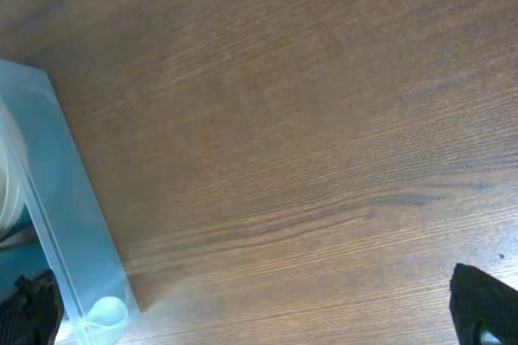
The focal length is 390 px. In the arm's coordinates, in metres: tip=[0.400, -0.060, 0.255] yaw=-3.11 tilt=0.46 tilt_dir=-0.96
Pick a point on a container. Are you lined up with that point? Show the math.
Container: pixel (102, 311)
Spot straight below the gripper: (324, 175)
Gap right in the picture ≈ -0.197 m
Gap up in the picture ≈ -0.127 m
Picture right, in the arm's axes = (cos(yaw), sin(yaw)) = (cos(-3.11), sin(-3.11)) = (-1.000, -0.032)
Picture up, in the arm's axes = (-sin(yaw), cos(yaw)) = (0.032, -1.000)
Move = gap right · picture right + gap up · picture up = -0.197 · (-1.000, -0.032) + (-0.127) · (0.032, -1.000) = (0.193, 0.133) m
Goal = tip + move = (0.400, -0.060) + (0.193, 0.133) = (0.593, 0.073) m
Length of the move = √(0.193² + 0.133²) = 0.234 m
Lined up (within 0.02 m)? 0.234 ≥ 0.02, so no
